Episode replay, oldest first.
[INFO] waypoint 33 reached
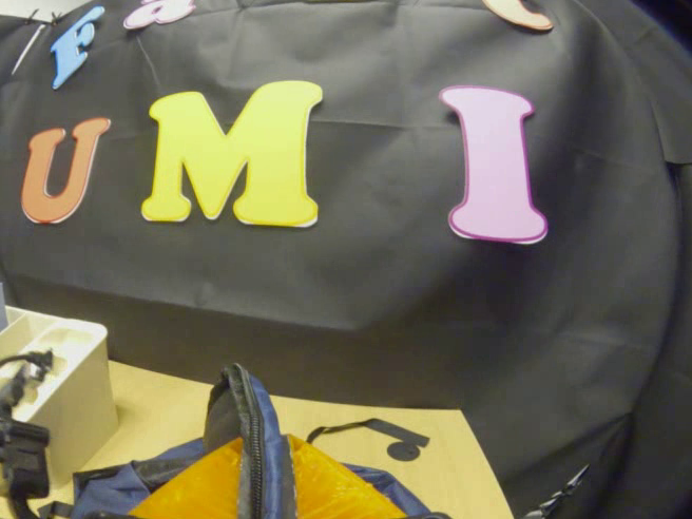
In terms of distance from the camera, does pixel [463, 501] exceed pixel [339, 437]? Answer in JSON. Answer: {"answer": false}
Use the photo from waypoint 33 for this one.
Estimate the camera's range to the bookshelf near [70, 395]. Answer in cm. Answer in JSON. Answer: {"answer_cm": 27.2}
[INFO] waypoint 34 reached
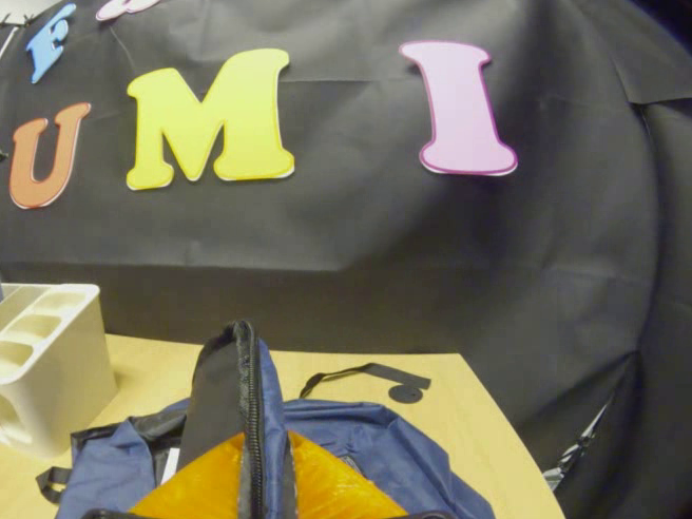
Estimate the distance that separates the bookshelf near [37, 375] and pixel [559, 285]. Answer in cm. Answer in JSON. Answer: {"answer_cm": 78.5}
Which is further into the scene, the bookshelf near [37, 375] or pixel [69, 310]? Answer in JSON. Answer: {"answer": "pixel [69, 310]"}
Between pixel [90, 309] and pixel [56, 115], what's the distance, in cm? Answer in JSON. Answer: {"answer_cm": 64.2}
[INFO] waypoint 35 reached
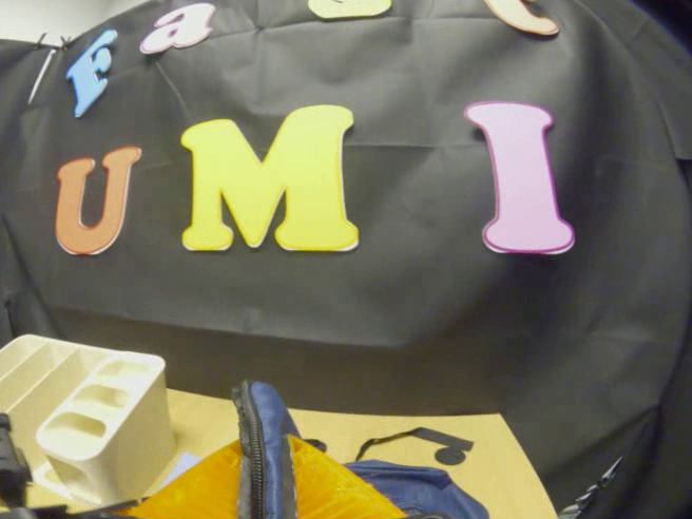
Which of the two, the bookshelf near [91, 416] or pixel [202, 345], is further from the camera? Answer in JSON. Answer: {"answer": "pixel [202, 345]"}
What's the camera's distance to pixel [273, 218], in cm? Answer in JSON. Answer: {"answer_cm": 61.1}
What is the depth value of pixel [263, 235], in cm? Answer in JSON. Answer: {"answer_cm": 61.3}
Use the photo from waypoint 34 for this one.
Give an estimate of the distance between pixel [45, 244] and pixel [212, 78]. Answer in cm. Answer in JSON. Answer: {"answer_cm": 57.3}
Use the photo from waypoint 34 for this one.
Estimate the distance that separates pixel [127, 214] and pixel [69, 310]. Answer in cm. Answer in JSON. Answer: {"answer_cm": 31.5}
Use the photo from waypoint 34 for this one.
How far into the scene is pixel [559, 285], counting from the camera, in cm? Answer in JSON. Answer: {"answer_cm": 55.3}
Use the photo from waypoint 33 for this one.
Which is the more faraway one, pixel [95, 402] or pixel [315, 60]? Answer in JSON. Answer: {"answer": "pixel [315, 60]"}
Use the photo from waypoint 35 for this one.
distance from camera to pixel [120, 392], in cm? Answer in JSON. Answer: {"answer_cm": 34.7}
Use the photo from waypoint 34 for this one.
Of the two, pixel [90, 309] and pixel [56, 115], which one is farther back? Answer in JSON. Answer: {"answer": "pixel [56, 115]"}
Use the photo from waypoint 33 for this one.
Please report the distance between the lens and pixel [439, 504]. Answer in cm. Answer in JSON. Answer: {"answer_cm": 34.4}
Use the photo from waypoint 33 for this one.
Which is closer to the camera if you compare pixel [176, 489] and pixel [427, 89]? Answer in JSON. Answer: {"answer": "pixel [176, 489]"}
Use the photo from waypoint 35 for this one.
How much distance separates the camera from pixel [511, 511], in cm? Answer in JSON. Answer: {"answer_cm": 32.5}
